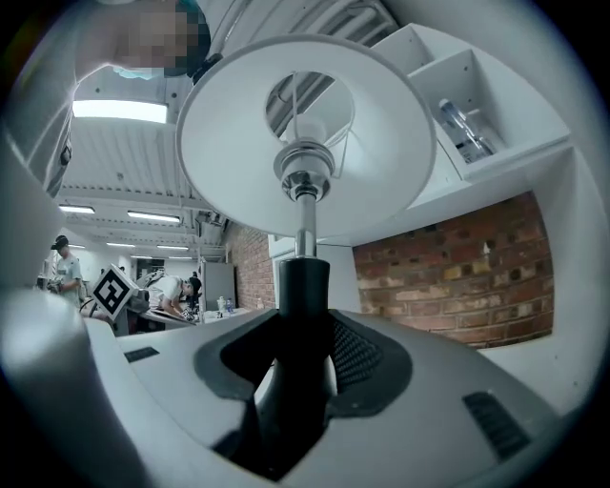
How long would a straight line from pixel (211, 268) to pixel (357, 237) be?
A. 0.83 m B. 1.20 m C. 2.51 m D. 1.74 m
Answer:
C. 2.51 m
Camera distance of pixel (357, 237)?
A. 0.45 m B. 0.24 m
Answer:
A. 0.45 m
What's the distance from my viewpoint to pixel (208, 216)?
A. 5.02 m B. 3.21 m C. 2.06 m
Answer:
B. 3.21 m
